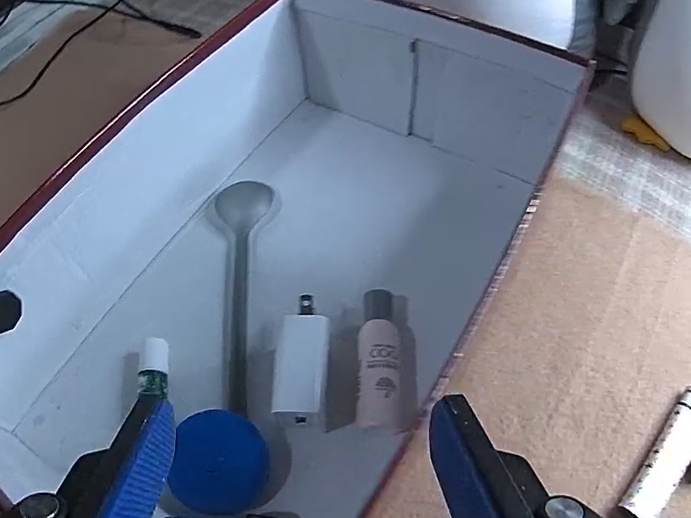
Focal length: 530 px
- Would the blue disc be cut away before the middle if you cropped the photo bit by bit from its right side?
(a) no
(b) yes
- (a) no
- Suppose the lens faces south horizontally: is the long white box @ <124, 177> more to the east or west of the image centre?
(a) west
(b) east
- (b) east
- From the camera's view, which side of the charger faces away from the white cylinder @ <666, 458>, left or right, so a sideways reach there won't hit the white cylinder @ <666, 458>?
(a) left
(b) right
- (a) left
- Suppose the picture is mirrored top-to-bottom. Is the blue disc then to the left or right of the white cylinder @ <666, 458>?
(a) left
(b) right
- (a) left
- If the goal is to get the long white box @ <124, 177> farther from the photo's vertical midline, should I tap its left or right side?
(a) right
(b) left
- (a) right
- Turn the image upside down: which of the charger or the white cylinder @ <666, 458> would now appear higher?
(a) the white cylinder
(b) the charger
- (a) the white cylinder
